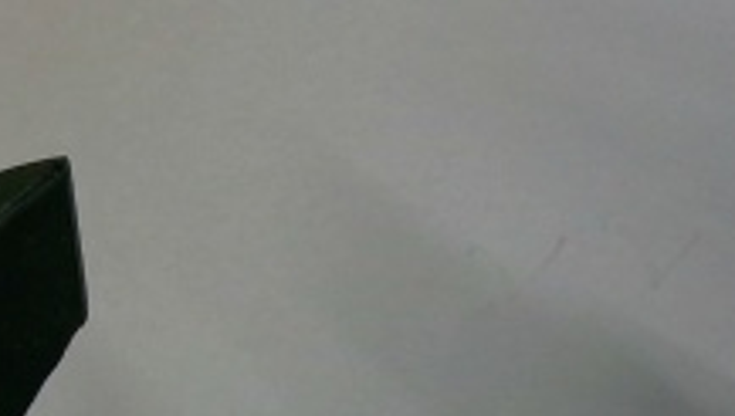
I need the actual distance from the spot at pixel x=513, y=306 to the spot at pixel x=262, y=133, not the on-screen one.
They're about 7.3 centimetres apart.
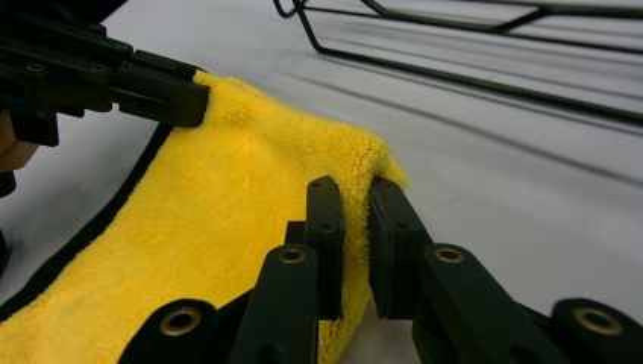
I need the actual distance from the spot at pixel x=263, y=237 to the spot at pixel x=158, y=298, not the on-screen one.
They're about 5.2 centimetres apart.
